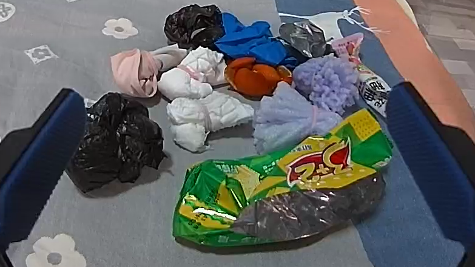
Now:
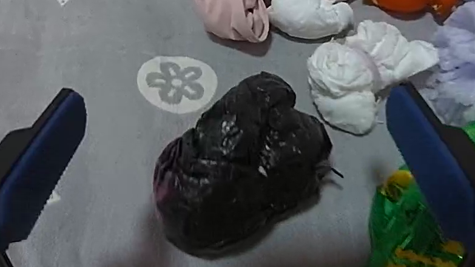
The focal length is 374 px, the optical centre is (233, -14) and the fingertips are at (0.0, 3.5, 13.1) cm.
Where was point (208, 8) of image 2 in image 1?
[119, 75]
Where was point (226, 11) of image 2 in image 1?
[128, 77]
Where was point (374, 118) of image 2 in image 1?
[204, 143]
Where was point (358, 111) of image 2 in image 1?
[191, 135]
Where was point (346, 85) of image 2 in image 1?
[184, 117]
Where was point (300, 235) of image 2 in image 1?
[143, 193]
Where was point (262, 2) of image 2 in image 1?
[155, 77]
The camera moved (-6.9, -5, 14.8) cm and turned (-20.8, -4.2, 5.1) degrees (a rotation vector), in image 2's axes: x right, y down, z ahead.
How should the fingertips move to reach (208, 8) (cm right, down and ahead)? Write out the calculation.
Same point in image 1: (119, 75)
Lens distortion: too large to triangulate
Depth ≈ 22.1 cm
Right of the camera = (x - centre x) · depth / focal length = (208 - 233) · 22.1 / 374 = -1.5 cm
Down from the camera = (y - centre y) · depth / focal length = (8 - (-14)) · 22.1 / 374 = 1.3 cm
Offset = (right, down, depth) - fingertips = (-1.5, 1.3, 22.1) - (0.0, 3.5, 13.1) = (-1.5, -2.2, 9.0) cm
Is that point where the fingertips would close? no
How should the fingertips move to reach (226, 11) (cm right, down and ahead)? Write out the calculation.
Same point in image 1: (128, 77)
Lens distortion: too large to triangulate
Depth ≈ 21.8 cm
Right of the camera = (x - centre x) · depth / focal length = (226 - 233) · 21.8 / 374 = -0.4 cm
Down from the camera = (y - centre y) · depth / focal length = (11 - (-14)) · 21.8 / 374 = 1.5 cm
Offset = (right, down, depth) - fingertips = (-0.4, 1.5, 21.8) - (0.0, 3.5, 13.1) = (-0.4, -2.0, 8.7) cm
Is that point where the fingertips would close? no
